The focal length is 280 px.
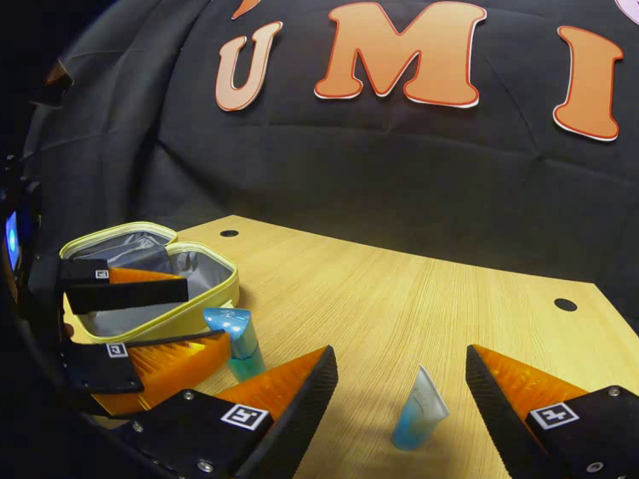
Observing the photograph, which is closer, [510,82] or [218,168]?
[510,82]

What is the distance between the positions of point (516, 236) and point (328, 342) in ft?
1.42

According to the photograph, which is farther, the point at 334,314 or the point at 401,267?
the point at 401,267

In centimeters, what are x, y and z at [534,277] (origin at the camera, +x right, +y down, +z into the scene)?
(46.5, 10.5, 46.3)

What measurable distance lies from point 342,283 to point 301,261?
12.0cm

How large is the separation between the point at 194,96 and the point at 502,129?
93.0 centimetres

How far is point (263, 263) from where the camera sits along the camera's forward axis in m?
0.57

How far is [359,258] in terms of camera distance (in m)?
0.59

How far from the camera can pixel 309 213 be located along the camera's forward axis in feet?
2.27

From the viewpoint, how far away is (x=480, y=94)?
0.36 metres

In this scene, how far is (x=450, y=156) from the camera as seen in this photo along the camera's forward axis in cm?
45.1

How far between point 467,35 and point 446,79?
0.12 m

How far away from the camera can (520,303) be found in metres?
0.38

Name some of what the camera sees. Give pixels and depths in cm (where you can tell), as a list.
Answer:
- bottle (237,343): 18.2 cm
- open suitcase (192,299): 31.7 cm
- light blue tube (419,409)

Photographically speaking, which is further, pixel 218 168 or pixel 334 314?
pixel 218 168

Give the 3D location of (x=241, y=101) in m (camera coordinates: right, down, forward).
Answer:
(-0.245, -0.413, 0.648)

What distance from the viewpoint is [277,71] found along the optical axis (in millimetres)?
560

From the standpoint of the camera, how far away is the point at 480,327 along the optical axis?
13.60 inches
